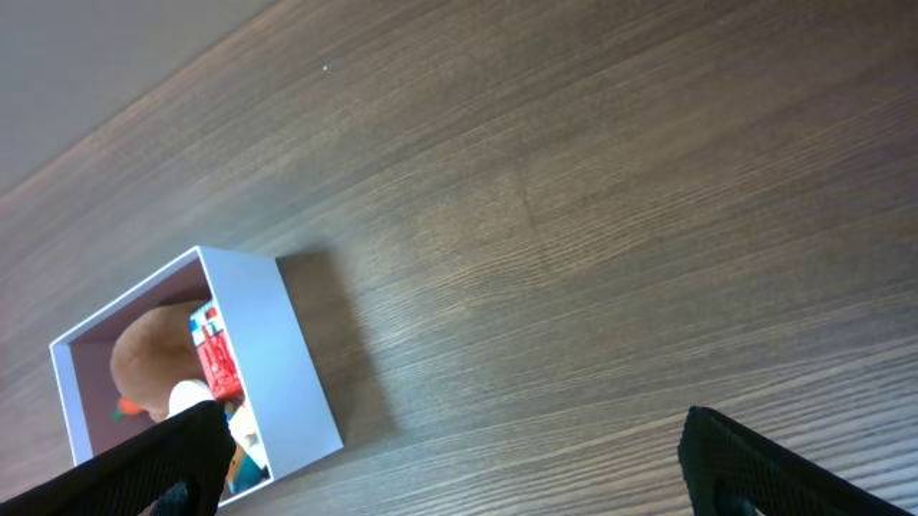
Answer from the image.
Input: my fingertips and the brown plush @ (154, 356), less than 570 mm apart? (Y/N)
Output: Y
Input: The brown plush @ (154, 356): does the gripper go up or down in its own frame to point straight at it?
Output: down
